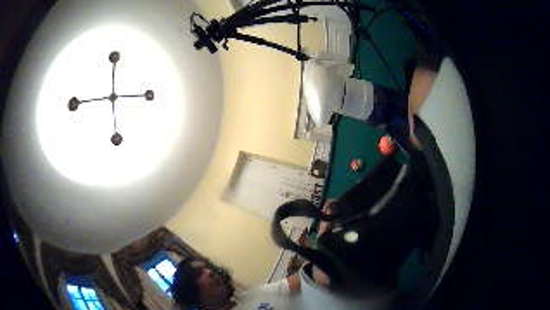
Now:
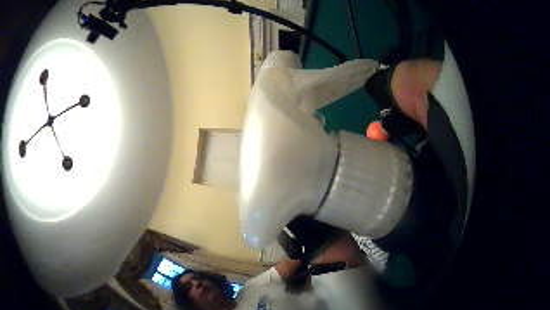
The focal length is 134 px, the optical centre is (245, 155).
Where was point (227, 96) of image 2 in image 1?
[272, 126]
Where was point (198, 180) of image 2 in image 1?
[225, 197]
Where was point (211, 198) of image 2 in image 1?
[234, 217]
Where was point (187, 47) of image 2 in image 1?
[244, 75]
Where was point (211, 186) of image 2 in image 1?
[236, 205]
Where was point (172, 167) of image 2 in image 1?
[205, 178]
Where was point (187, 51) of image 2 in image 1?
[243, 78]
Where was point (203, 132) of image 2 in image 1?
[242, 154]
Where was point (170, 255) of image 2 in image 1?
[175, 257]
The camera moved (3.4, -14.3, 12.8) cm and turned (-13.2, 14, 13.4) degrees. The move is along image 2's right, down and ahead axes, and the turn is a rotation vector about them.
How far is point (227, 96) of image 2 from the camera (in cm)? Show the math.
In image 1: (272, 126)
Lens distortion: small
Corrected for the turn = (272, 126) rotated by (13.2, -14, -13.4) degrees = (228, 90)
Disparity in y = 90 - 96 = -6 px, too small to triangulate
Depth by eye ~ 301.4 cm
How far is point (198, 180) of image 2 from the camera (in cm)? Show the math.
In image 1: (225, 197)
Lens distortion: small
Corrected for the turn = (225, 197) rotated by (13.2, -14, -13.4) degrees = (199, 174)
Disparity in y = 174 - 180 = -6 px, too small to triangulate
Depth by eye ~ 332.8 cm
